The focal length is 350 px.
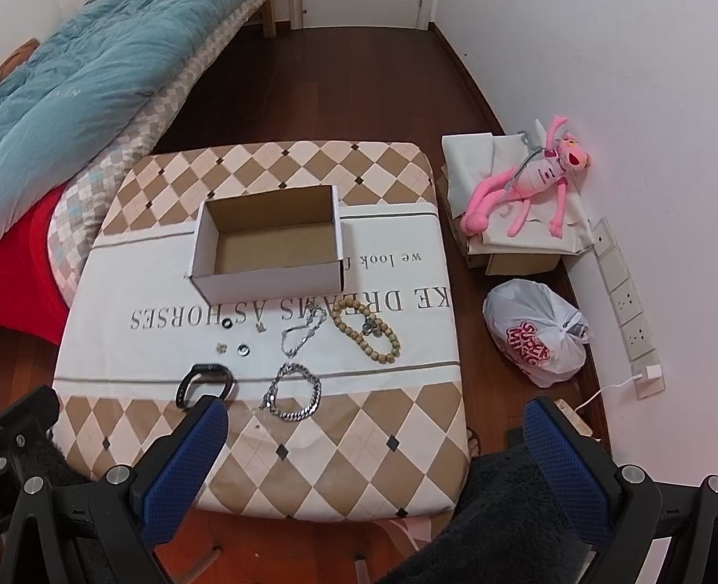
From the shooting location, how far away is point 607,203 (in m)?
0.691

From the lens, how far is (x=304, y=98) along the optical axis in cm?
142.5

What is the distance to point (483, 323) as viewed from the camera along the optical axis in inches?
36.29

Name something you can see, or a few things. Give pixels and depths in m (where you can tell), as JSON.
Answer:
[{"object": "silver chain bracelet", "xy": [293, 392]}, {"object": "black band", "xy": [204, 383]}, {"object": "pink plush toy", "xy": [532, 177], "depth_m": 0.827}, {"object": "clothed table", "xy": [149, 274], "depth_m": 0.454}, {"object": "thinner silver chain", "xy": [302, 333]}, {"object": "wooden bead bracelet", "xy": [365, 330]}]

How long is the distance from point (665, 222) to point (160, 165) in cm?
101.2

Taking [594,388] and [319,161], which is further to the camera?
[594,388]

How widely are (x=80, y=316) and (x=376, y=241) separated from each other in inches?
18.63

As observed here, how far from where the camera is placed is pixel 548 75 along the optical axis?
2.718ft

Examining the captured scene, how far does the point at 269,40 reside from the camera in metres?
1.805

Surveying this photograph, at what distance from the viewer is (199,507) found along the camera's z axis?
12.60 inches

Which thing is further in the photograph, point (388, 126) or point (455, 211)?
point (388, 126)

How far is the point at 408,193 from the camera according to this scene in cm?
53.3

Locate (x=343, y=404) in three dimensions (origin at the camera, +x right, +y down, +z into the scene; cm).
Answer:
(-1.8, 12.5, 38.0)

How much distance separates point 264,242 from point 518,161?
2.719 ft

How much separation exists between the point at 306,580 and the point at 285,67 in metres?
2.130

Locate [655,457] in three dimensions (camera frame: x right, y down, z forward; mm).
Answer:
(649, 364, 503)

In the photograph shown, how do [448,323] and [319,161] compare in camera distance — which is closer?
[448,323]

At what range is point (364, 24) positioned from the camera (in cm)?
193.2
